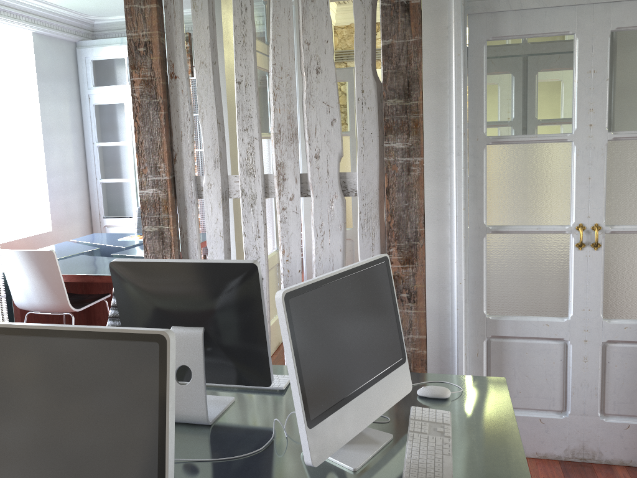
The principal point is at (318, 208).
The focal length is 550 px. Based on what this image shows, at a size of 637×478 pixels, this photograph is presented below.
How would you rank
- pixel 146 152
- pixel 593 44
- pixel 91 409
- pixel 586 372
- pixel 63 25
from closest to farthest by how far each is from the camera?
pixel 91 409
pixel 593 44
pixel 586 372
pixel 146 152
pixel 63 25

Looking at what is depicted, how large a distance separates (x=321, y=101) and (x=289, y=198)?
0.50m

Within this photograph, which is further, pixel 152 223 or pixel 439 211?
pixel 152 223

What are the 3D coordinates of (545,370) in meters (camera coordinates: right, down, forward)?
(1.07, 0.76, 2.59)

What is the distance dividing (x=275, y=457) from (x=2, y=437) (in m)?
0.66

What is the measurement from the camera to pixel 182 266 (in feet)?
5.38

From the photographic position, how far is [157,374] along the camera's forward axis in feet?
3.37

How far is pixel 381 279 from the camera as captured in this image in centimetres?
159

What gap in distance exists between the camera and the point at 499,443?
1478 millimetres

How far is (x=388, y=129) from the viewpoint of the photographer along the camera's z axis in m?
2.55

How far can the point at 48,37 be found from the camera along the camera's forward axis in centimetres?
596

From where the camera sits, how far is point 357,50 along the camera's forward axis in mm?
2577

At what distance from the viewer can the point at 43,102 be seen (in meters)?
5.87

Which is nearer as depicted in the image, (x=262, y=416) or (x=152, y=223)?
(x=262, y=416)

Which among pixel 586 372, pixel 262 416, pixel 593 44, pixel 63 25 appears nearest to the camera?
pixel 262 416

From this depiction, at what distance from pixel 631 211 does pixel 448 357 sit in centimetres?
105

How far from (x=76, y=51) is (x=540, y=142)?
224 inches

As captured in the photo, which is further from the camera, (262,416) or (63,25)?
(63,25)

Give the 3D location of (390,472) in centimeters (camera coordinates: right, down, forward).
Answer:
(18, 66, 137)

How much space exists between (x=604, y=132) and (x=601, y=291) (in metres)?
0.71

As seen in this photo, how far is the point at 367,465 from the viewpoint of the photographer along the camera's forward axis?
1403 millimetres

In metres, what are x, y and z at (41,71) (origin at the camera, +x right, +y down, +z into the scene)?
(-2.94, -1.45, 5.86)

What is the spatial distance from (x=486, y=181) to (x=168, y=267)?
154cm
